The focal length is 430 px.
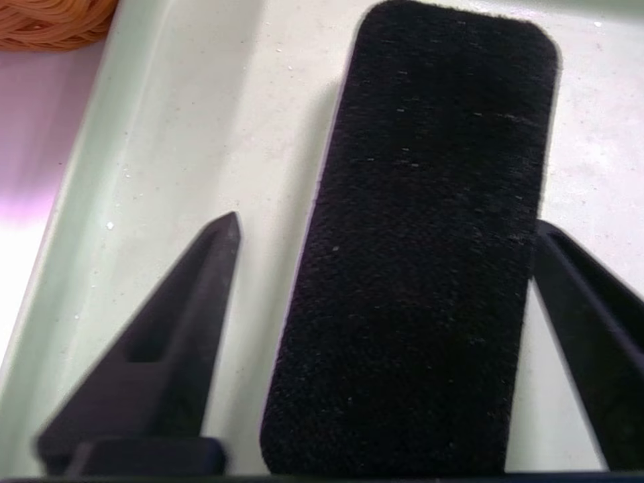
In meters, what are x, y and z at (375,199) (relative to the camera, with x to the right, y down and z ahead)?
(0.013, -0.010, 0.106)

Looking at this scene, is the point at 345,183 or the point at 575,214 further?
the point at 575,214

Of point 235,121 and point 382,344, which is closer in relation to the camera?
point 382,344

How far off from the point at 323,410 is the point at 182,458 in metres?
0.04

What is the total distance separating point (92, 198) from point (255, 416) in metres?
0.09

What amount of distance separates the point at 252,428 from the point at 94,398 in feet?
0.20

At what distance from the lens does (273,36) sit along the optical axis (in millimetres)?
152

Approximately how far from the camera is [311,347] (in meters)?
0.10

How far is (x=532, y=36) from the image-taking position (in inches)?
4.39

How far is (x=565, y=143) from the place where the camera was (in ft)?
0.45

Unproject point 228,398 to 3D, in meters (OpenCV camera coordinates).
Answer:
(-0.027, 0.046, 0.128)

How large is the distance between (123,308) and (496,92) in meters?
0.12

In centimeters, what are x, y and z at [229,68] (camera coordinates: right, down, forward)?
(-3.2, -5.9, 15.0)

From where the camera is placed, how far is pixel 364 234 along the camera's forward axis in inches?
4.12

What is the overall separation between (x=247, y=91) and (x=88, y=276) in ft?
0.26

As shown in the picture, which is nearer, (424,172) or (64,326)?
(424,172)

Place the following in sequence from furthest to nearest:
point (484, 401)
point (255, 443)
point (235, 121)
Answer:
point (235, 121) → point (255, 443) → point (484, 401)

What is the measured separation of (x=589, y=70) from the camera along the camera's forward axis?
14.1 cm

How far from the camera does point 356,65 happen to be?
113 mm

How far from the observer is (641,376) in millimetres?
74

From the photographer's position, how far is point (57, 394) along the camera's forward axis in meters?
0.13

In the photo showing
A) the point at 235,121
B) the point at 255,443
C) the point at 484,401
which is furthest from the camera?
the point at 235,121

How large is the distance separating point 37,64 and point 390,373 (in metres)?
0.16
